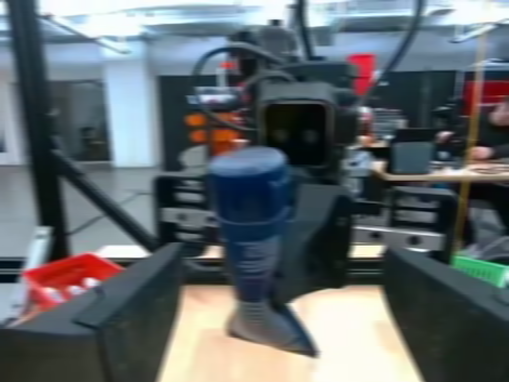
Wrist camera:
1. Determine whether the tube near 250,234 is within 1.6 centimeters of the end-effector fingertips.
no
